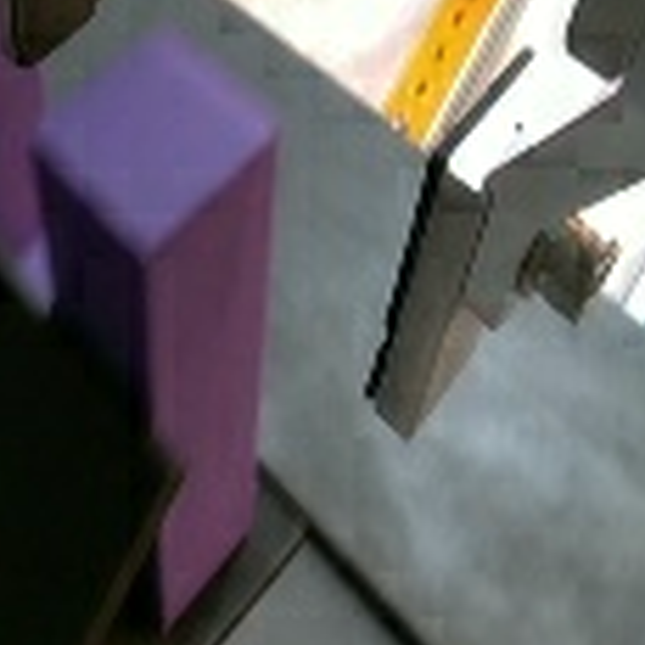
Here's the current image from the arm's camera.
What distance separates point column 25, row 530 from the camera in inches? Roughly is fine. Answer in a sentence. I'd estimate 6 inches.
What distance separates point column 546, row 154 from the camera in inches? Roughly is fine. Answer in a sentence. I'd estimate 4 inches.
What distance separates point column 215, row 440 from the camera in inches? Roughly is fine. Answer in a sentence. I'd estimate 7 inches.
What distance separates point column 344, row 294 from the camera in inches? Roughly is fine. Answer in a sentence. I'd estimate 18 inches.
